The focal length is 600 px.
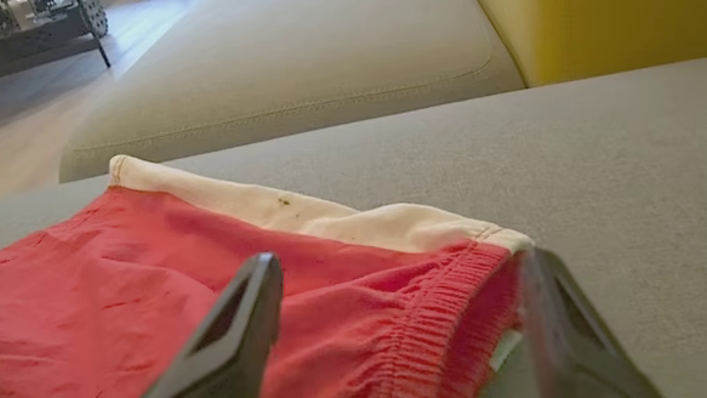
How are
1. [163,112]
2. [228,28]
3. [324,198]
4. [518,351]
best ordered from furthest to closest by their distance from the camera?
[228,28] > [163,112] > [324,198] > [518,351]

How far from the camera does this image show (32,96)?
2.33 meters

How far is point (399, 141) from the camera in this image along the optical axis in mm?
419

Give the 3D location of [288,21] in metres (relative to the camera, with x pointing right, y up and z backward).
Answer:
(-0.093, 0.255, -0.877)

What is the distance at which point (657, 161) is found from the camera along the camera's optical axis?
324 mm

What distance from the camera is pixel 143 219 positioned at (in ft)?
1.17

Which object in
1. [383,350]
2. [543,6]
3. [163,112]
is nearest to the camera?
[383,350]

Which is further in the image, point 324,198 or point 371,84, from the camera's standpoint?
point 371,84

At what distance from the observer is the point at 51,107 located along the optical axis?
2.15 metres

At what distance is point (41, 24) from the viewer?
9.275 ft

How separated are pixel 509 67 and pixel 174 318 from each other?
1.737 ft

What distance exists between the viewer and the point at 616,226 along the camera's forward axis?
0.28 metres

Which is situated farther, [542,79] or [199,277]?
[542,79]

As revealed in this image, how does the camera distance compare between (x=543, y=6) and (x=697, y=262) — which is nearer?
(x=697, y=262)

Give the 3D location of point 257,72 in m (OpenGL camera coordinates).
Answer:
(-0.111, 0.148, -0.716)

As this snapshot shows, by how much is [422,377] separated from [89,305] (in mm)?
182

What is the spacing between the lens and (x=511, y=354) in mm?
229

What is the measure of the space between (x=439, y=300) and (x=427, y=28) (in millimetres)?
597

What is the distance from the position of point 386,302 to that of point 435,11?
2.222 feet

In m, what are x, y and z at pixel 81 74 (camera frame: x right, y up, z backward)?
(-1.079, 0.494, -2.464)

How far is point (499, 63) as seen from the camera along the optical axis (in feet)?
2.21

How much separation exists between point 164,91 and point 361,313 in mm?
615

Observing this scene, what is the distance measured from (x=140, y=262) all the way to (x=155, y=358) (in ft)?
0.28
